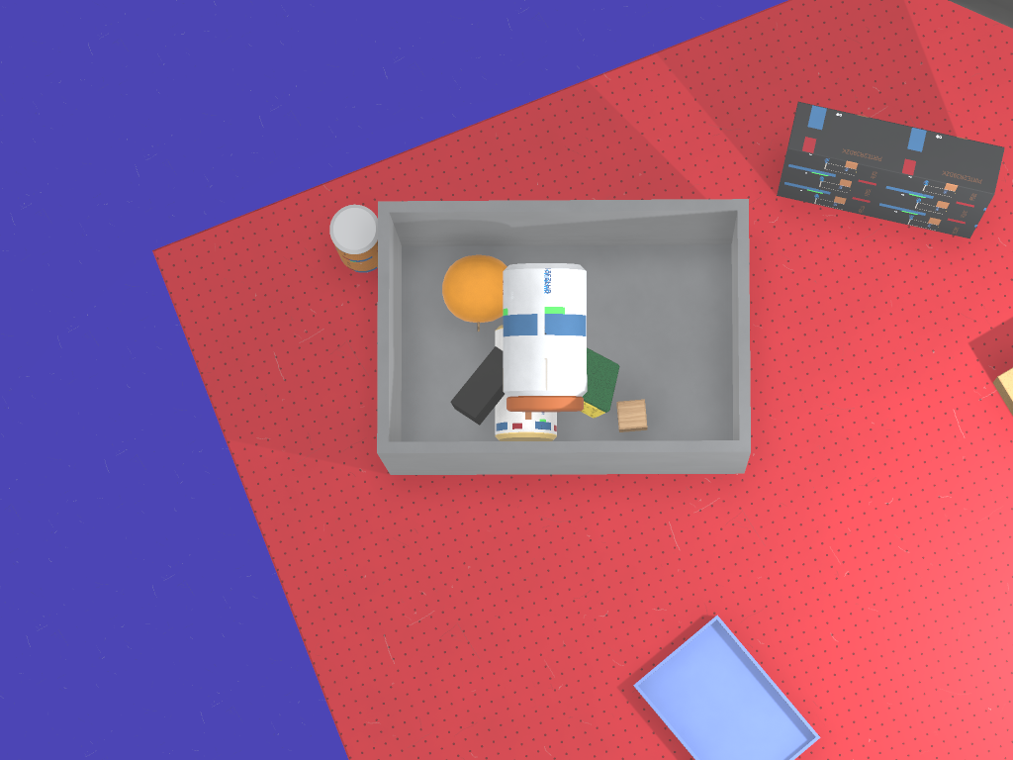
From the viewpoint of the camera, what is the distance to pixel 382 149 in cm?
502.1

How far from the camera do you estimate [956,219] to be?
13.020 ft

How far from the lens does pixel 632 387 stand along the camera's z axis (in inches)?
159.49

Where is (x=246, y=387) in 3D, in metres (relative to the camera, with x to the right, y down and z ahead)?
(-0.281, 0.008, 4.067)

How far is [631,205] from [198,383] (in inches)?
49.88

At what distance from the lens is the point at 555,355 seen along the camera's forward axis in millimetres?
3865

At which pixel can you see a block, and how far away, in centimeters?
(482, 389), 397.2 centimeters

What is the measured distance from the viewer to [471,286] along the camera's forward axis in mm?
3992

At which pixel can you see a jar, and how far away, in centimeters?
[544,336], 386.4 centimeters

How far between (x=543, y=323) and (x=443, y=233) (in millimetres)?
191

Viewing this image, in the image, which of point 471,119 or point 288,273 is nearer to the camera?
point 288,273

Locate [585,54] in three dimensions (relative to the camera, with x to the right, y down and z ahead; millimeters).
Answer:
(105, -434, 5028)

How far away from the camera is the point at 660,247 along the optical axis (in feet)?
13.350

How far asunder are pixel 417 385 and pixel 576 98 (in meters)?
0.358

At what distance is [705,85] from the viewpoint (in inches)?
161.14

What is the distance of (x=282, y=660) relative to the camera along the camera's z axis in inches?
194.46

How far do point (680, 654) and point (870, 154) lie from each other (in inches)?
23.26

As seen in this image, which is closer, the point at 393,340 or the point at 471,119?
the point at 393,340
